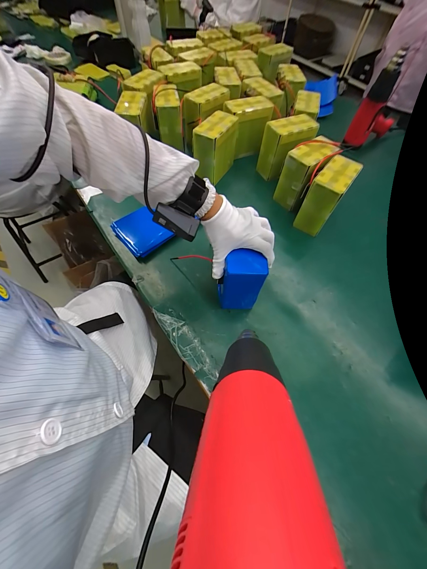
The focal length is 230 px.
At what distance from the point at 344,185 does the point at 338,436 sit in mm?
510

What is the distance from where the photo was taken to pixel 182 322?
490 mm

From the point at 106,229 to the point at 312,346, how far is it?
1.898ft

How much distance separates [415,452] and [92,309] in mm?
669

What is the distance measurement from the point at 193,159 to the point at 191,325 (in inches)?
12.25

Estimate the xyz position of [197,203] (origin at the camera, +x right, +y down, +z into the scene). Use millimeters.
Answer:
(-25, -126, 358)

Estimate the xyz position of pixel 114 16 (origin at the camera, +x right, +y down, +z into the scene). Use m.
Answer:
(-0.528, -1.435, 1.235)

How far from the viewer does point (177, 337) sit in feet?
1.55

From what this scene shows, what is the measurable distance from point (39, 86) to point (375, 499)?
0.70 m

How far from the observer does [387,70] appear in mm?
687

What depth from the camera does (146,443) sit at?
0.40m

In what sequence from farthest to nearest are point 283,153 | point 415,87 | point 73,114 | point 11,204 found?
point 415,87 > point 11,204 > point 283,153 > point 73,114

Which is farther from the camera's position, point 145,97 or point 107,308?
point 145,97

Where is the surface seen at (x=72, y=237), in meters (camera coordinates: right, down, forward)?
(-0.676, -0.227, 1.109)

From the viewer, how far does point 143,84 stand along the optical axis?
0.73m

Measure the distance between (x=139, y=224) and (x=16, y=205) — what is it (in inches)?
26.89

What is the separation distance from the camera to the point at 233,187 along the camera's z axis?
0.77 m

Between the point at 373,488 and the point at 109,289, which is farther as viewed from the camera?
the point at 109,289

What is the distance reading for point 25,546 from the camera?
0.16 meters

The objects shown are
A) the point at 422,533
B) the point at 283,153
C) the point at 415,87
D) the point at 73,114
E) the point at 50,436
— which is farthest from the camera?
the point at 415,87

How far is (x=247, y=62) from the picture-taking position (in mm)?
861

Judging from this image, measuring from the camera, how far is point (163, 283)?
0.54 m

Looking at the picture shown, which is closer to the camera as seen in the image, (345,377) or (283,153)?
(345,377)
